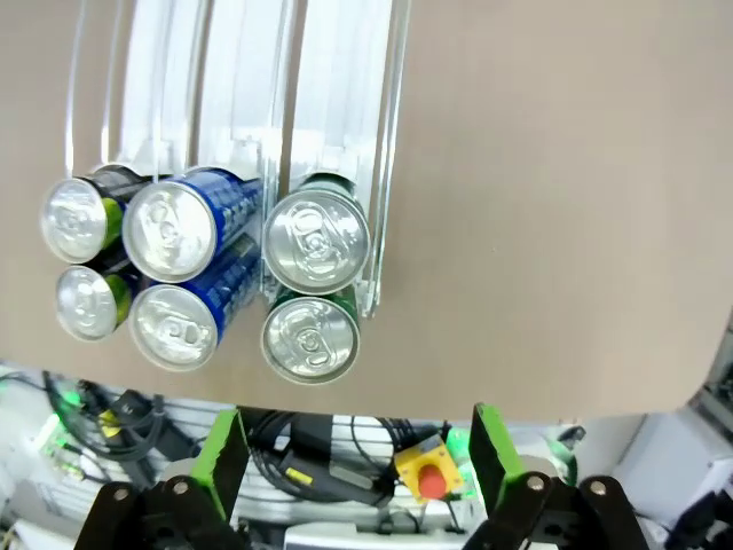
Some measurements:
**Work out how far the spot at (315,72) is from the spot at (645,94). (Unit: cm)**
30.4 centimeters

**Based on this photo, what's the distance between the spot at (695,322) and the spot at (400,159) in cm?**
40.5 centimeters

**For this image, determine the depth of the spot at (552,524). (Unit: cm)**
8.4 centimeters

